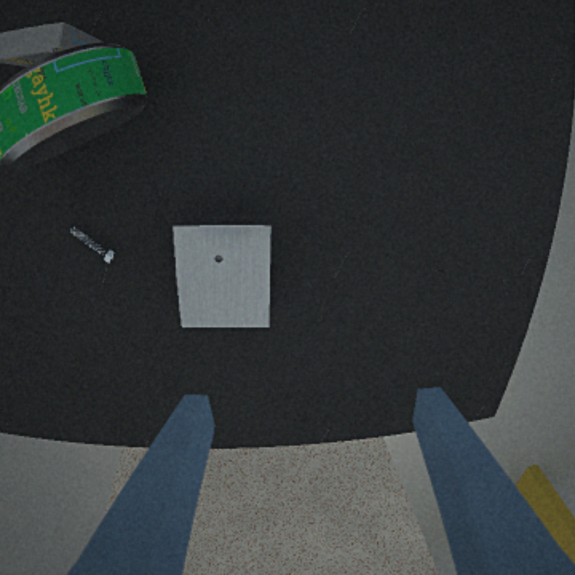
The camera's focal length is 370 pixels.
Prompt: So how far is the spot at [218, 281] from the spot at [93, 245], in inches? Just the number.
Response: 3.6

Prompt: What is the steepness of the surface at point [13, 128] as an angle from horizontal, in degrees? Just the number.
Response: 12

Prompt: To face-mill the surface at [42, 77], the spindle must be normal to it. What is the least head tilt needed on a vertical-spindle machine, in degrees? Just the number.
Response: 17

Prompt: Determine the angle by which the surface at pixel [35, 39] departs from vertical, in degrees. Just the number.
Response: 90

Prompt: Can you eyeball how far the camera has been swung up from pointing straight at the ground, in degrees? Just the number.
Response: 25

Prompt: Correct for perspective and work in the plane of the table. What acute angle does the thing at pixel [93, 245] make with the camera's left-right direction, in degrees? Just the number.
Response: 39

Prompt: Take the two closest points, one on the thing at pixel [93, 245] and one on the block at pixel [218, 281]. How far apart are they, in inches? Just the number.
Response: 1.9

